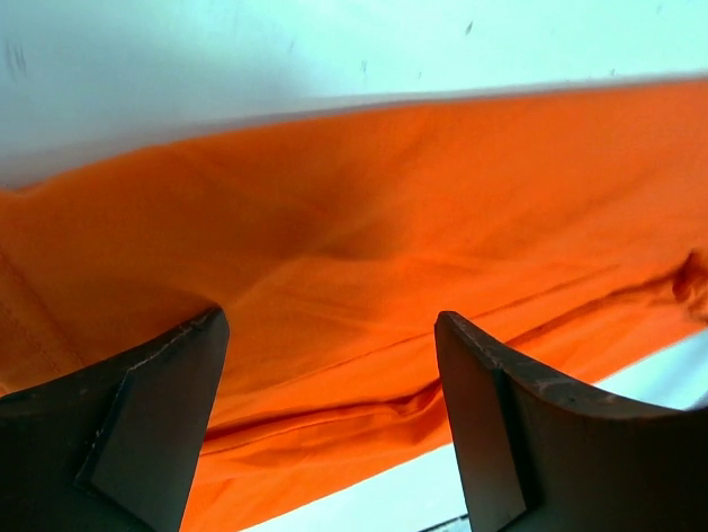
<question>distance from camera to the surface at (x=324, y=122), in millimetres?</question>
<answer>123 mm from the camera.</answer>
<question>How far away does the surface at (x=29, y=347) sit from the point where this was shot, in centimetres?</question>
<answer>12.0 cm or so.</answer>
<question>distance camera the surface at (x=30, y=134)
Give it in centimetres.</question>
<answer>The depth is 9.7 cm.</answer>
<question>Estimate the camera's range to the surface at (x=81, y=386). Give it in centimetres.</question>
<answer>It's about 8.1 cm away.</answer>
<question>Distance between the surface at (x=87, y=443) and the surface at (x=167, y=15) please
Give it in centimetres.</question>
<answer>Close to 8.8 cm.</answer>
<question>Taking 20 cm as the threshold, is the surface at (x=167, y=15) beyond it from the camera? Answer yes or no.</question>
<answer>No</answer>
